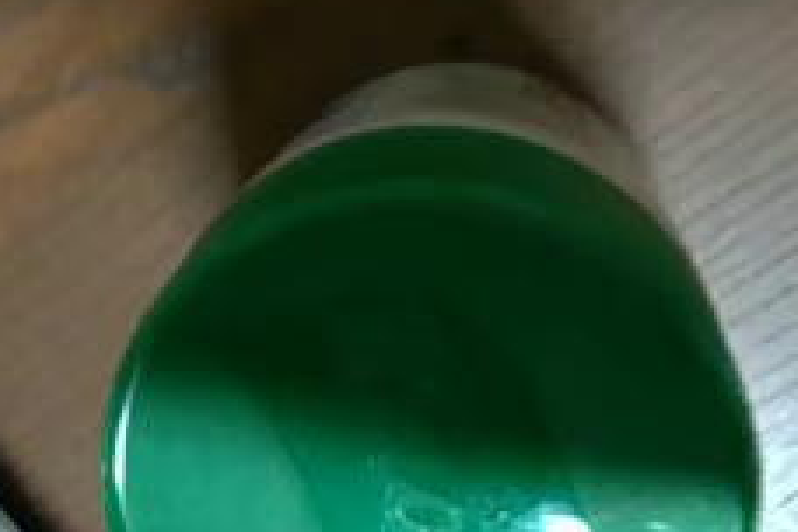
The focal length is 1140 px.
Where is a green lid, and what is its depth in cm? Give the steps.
Pixel: (439, 477)
Endpoints: (110, 448), (754, 448)
Apparent size = 754 - 110 = 644 px
Real size: about 6.2 cm
Depth = focal length * real size / apparent size = 1140 * 6.2 / 644 = 11.0 cm
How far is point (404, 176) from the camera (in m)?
0.11
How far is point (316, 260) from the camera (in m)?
0.11
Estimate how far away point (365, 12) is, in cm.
18.2
